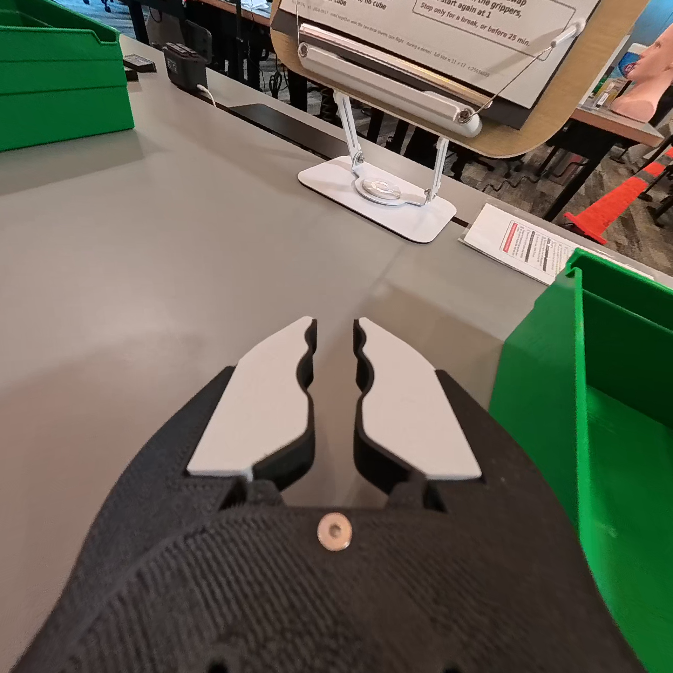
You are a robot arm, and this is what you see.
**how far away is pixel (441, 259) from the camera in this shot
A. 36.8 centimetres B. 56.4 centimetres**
A

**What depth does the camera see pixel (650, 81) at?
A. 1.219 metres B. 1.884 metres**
A

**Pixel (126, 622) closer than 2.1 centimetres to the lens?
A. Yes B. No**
B

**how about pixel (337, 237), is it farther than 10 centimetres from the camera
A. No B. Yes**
B

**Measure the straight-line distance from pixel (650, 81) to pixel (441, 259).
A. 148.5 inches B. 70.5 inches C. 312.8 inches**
B

